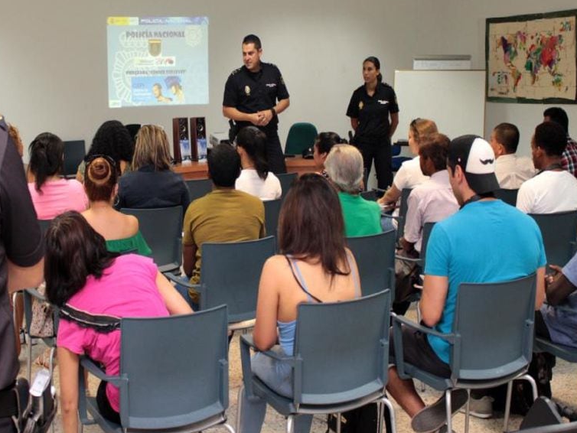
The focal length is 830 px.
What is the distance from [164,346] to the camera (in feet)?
8.96

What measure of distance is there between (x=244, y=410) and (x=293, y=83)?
8534 mm

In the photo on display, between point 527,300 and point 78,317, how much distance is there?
1722 mm

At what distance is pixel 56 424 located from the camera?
12.6ft

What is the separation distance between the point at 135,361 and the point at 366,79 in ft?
24.1

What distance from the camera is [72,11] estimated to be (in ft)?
32.7

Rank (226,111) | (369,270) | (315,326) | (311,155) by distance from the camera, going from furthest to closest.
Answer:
(311,155) → (226,111) → (369,270) → (315,326)

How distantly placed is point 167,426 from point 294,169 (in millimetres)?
6293

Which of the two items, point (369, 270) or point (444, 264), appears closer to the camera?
point (444, 264)

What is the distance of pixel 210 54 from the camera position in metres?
10.9

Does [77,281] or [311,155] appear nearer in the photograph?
[77,281]

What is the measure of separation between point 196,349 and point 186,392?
0.15 meters

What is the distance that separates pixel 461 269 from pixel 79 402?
152cm

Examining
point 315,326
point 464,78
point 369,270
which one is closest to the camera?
point 315,326

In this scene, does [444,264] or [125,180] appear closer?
[444,264]

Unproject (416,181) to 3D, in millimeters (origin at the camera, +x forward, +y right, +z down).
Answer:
(5553, 849, -232)

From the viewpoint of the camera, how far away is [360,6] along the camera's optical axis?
38.5 ft

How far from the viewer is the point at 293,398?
9.80ft

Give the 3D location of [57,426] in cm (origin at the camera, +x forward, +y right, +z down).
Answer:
(381, -106, 96)

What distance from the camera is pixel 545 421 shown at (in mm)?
2285

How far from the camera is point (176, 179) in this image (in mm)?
4984

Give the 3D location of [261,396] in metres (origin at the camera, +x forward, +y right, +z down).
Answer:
(3.18, -0.10, 0.68)

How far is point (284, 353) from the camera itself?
3.12 meters
